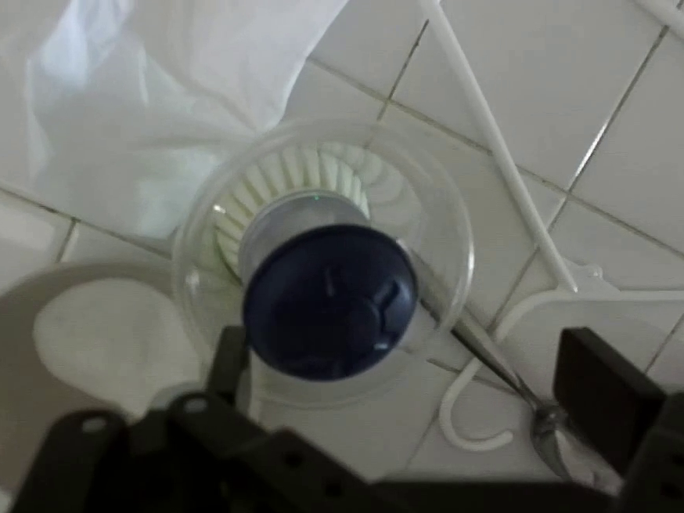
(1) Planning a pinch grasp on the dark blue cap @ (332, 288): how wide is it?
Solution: Approx. 0.053 m.
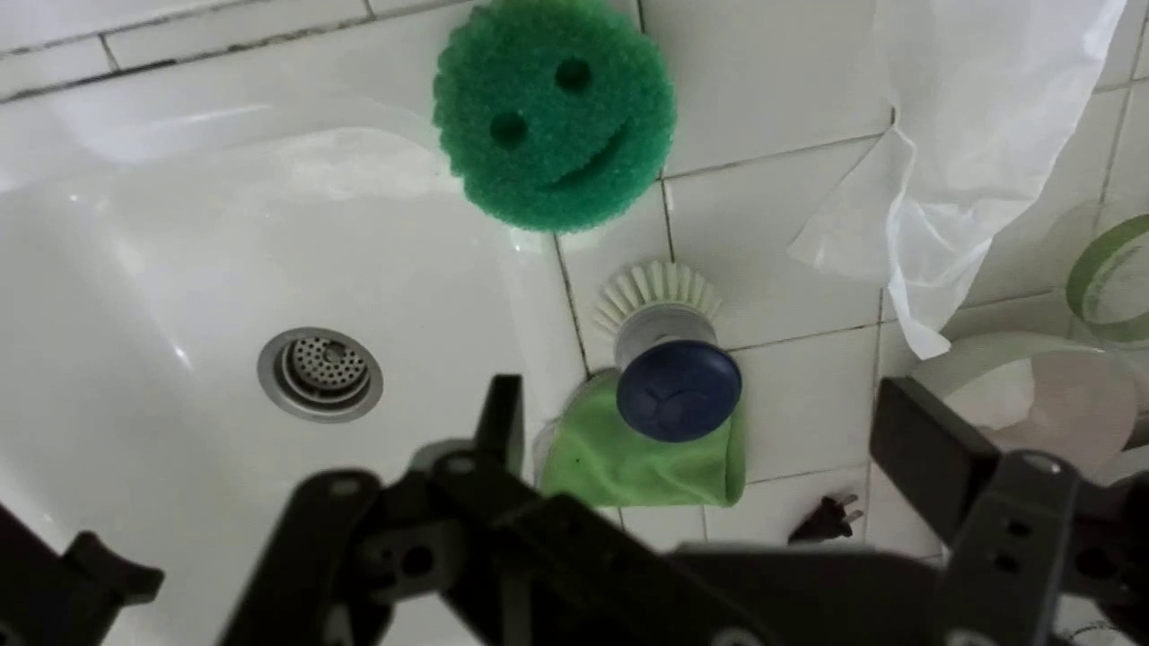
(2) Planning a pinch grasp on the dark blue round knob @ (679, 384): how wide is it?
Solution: Approx. 0.055 m.
